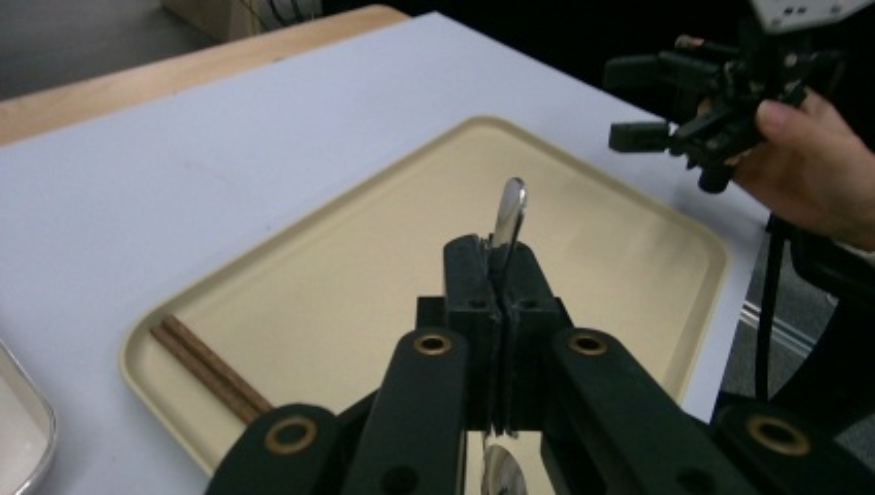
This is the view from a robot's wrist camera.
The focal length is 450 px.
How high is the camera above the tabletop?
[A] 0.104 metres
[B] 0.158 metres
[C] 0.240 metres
[C] 0.240 metres
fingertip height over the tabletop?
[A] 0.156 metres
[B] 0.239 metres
[A] 0.156 metres
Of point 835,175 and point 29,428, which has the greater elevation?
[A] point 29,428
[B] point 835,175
[B] point 835,175
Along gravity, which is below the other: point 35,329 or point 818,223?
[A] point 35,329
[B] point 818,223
[A] point 35,329
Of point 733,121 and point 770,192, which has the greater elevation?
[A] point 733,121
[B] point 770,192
[A] point 733,121
